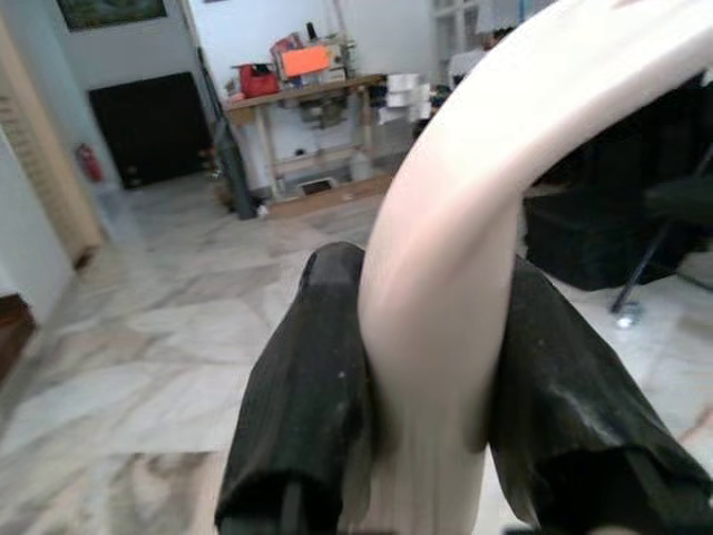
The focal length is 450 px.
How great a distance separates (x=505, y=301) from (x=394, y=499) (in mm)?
42

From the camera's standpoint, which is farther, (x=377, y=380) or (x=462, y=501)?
(x=462, y=501)

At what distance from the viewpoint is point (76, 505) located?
102.8cm

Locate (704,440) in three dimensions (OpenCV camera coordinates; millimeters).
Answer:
(715, 365, 923)

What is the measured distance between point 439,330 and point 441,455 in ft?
0.09

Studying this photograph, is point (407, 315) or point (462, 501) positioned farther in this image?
point (462, 501)

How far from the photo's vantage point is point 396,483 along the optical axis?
0.07 meters

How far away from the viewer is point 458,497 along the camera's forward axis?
0.268ft

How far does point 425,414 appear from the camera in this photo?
66 millimetres

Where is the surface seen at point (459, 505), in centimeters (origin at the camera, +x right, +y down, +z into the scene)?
(1.9, 4.5, 8.3)

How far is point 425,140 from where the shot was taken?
6.9 centimetres

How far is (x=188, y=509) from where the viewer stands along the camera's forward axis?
977 millimetres

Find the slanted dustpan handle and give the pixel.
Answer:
(451, 278)

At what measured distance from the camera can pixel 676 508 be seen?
0.223ft

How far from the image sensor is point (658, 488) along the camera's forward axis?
6.6 cm

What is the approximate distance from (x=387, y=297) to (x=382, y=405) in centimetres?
1.8
